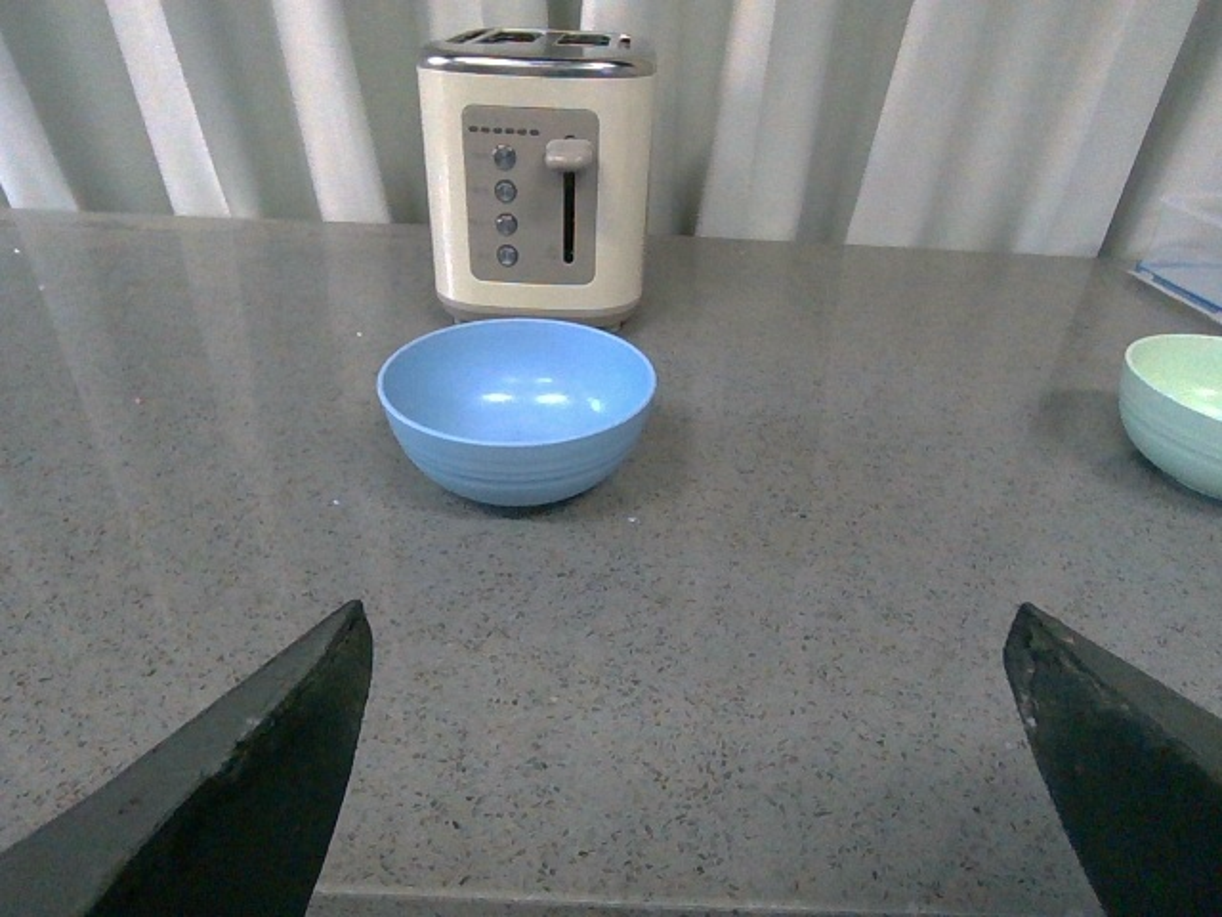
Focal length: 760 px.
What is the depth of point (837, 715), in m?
0.270
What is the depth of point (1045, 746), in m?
0.091
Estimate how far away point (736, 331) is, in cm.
57.8
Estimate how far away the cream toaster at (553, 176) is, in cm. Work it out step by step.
True size ~ 14.1 cm
Opposite edges: (427, 171), (646, 181)
Apparent size = sqrt((646 - 427)**2 + (181 - 171)**2) = 219 px
Distance = focal length * true size / apparent size = 760 * 14.1 / 219 = 48.9 cm
